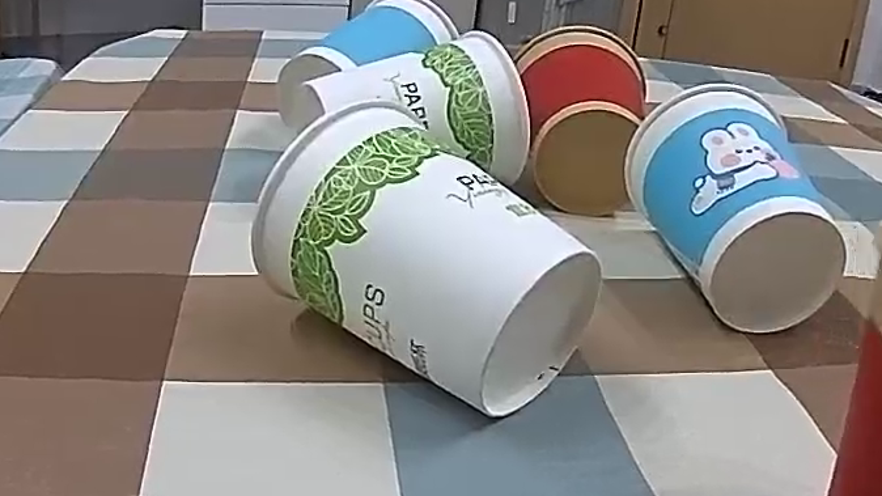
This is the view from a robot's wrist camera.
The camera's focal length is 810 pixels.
* **range to the blue rabbit cup at pixel (736, 220):** 291 mm
* **the blue rabbit cup at pixel (736, 220) aperture needed:** 63 mm
* **the green leaf cup at pixel (428, 266) → the blue rabbit cup at pixel (736, 220) length:** 125 mm
